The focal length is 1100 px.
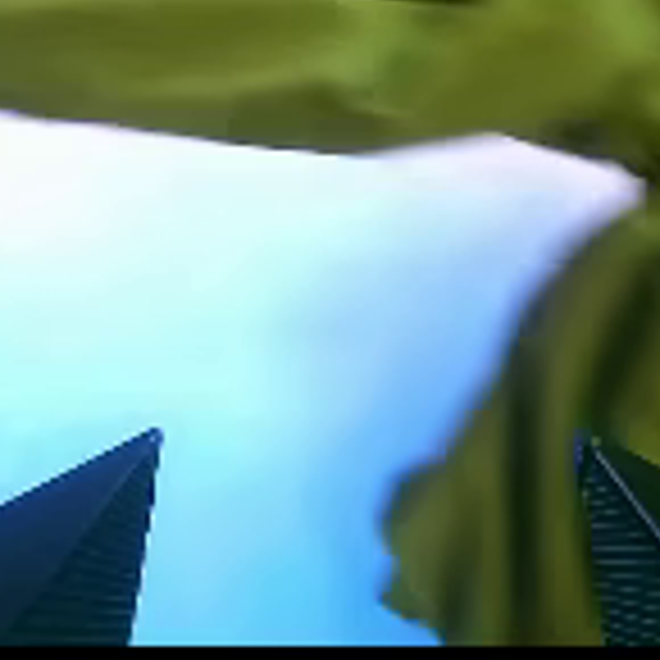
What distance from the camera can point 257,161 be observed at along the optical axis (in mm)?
237

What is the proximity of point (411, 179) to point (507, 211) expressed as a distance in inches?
1.09

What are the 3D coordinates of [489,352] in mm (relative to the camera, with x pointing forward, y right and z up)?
(261, 38, -5)

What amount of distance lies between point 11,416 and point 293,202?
0.07 metres

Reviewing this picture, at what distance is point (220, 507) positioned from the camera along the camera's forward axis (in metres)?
0.23

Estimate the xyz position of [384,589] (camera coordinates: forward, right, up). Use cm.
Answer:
(24.5, 1.2, -5.7)

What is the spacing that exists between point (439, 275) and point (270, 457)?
5.9cm

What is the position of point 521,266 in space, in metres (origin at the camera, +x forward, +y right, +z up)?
(0.267, 0.047, 0.016)

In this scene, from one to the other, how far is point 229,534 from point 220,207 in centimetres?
6.9

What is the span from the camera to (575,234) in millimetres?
274

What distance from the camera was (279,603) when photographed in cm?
23.5

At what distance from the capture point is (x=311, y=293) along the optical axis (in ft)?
0.79

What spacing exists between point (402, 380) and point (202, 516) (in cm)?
5.6

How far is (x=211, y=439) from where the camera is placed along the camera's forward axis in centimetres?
23.0

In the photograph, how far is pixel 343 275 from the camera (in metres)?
0.25

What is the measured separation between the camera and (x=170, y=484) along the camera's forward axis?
0.741 feet

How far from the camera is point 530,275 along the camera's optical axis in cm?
26.8

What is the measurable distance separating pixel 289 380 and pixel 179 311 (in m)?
0.03
